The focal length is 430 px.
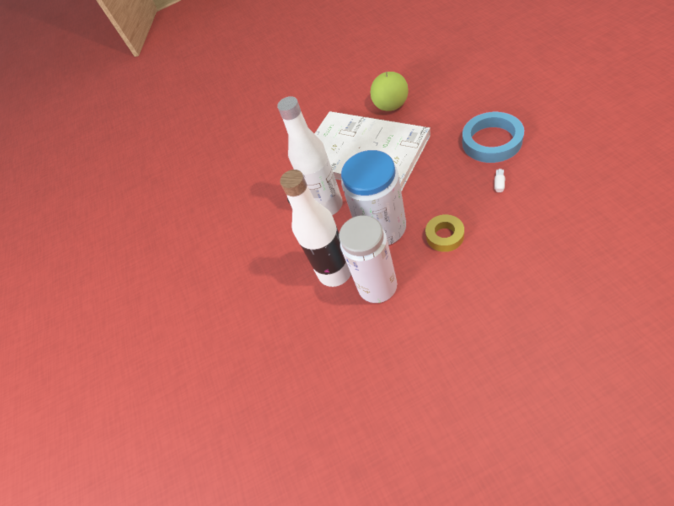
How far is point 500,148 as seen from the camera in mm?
742

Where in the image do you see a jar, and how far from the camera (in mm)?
(368, 258), 554 mm

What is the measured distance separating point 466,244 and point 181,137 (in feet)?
2.341

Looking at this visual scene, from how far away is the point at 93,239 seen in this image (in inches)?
35.13

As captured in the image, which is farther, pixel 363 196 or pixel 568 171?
pixel 568 171

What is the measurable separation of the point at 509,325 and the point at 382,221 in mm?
236

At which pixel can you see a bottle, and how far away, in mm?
(309, 156), 662 mm

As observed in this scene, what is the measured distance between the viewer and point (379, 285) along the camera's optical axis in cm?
61.5

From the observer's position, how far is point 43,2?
1.704 meters

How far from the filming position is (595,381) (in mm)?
538

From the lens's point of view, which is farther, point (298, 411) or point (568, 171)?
point (568, 171)

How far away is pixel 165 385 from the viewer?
67.3cm

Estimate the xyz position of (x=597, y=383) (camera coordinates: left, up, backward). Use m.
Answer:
(-0.329, -0.164, -0.536)

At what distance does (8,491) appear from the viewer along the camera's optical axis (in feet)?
2.098

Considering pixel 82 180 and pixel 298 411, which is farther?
pixel 82 180

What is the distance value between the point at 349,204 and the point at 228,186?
342 mm

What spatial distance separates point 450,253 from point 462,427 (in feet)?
0.864

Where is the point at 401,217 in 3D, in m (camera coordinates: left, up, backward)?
(-0.103, 0.057, -0.681)

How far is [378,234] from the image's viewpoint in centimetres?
54.7
